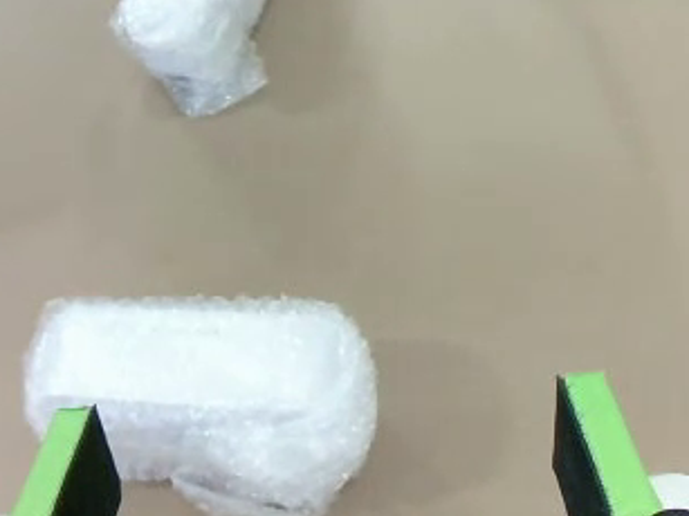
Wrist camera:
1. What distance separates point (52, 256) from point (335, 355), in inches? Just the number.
8.0
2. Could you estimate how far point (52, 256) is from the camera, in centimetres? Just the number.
45.0
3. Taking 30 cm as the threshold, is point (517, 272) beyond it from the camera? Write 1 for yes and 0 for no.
1
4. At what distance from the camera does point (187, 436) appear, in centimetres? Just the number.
33.0
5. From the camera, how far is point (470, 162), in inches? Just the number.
18.4
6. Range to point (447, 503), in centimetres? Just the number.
38.9
